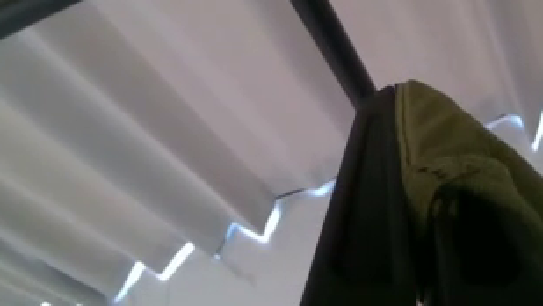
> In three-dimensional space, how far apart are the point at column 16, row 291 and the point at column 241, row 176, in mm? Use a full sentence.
As the crow flies, the point at column 16, row 291 to the point at column 241, row 176 is 772 mm.
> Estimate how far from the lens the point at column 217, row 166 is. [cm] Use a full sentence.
From the lens, the point at column 217, row 166 is about 149.7 cm away.
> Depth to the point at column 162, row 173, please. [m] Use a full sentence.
The distance between the lens and the point at column 162, row 173 is 1.480 m.
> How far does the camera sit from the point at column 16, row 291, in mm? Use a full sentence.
Seen from the camera, the point at column 16, row 291 lies at a depth of 1790 mm.
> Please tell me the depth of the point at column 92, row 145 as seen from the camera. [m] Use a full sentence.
In this image, the depth of the point at column 92, row 145 is roughly 1.362 m.
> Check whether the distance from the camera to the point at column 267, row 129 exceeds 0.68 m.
Yes.
